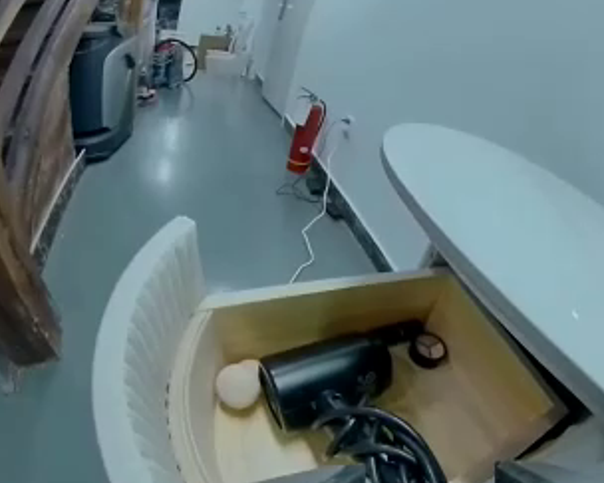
<question>Could you tell me how far apart the table at [589, 293] and the surface at [271, 326] really are? Tell me briefly.</question>
<answer>27.0 cm or so.</answer>
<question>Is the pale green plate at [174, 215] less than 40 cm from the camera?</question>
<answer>This image doesn't seem to have a pale green plate in it.</answer>
<question>Say the depth of the open drawer at [479, 390]. Tell me briefly.</question>
<answer>Roughly 27.4 cm.</answer>
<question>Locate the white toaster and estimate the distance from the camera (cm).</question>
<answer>This image doesn't seem to have a white toaster in it.</answer>
<question>Can you see the hair dryer?</question>
<answer>Yep</answer>
<question>Looking at this photo, is the surface at [533, 328] or the surface at [428, 424] farther from where the picture was taken? Tell me briefly.</question>
<answer>The surface at [428, 424].</answer>
